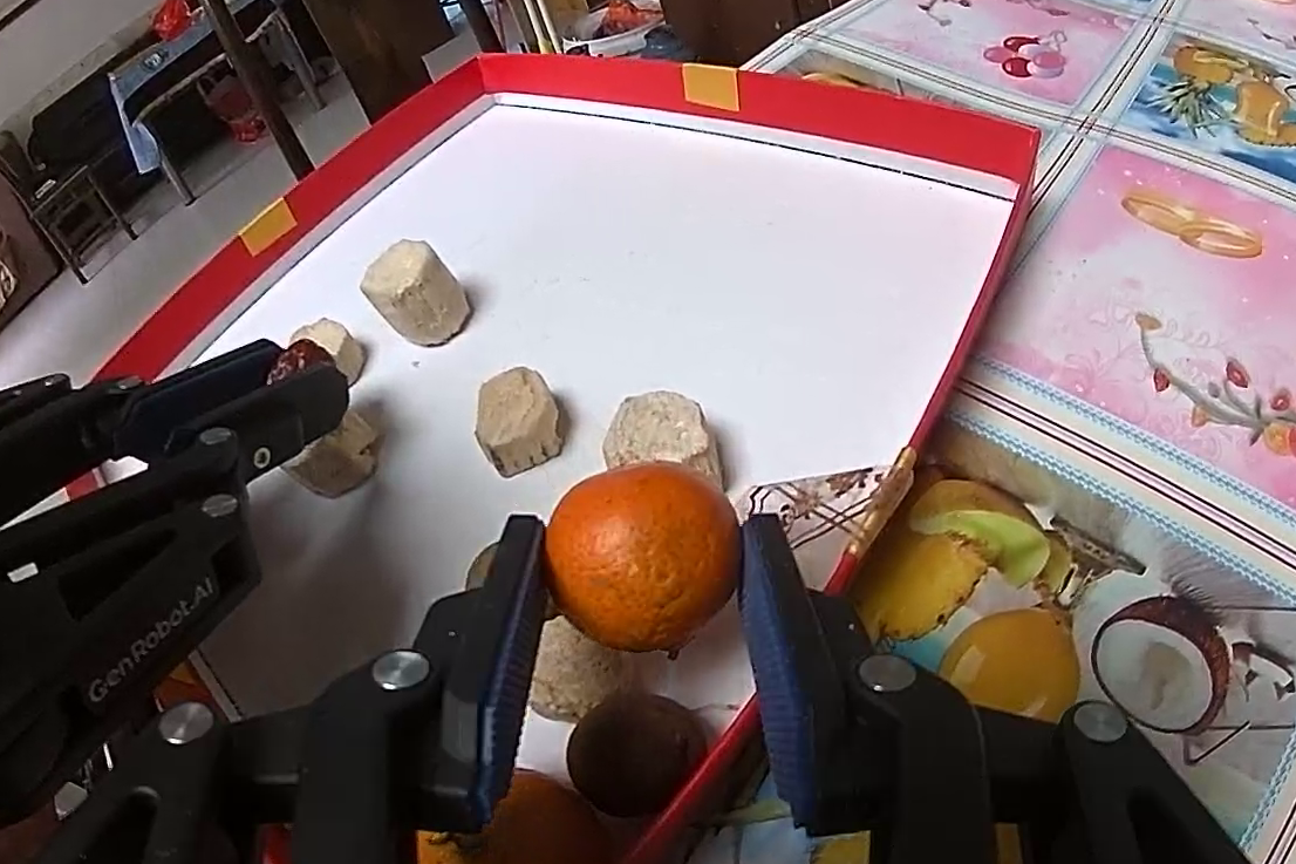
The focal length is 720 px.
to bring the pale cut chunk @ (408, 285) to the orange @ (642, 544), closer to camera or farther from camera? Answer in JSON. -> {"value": "closer"}
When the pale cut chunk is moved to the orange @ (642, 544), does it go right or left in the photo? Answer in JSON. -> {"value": "right"}
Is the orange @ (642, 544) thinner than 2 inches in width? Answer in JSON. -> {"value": true}
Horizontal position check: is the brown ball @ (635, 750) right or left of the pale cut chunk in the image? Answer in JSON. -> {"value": "right"}
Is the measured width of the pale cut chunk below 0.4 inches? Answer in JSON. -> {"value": false}
